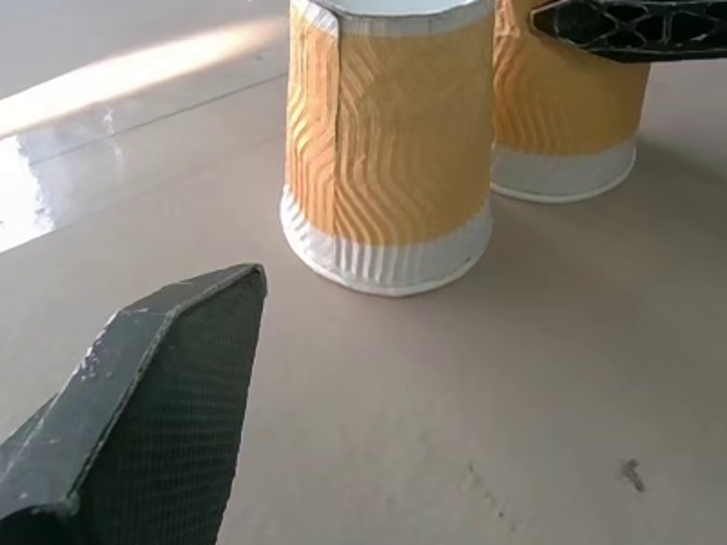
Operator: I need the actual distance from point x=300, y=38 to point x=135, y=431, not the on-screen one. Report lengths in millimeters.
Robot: 151
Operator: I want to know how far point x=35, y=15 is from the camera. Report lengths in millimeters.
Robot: 355
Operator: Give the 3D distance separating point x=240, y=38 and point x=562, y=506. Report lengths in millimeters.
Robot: 261
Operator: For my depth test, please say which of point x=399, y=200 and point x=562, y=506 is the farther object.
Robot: point x=399, y=200
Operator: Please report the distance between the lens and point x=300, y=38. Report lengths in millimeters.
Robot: 197
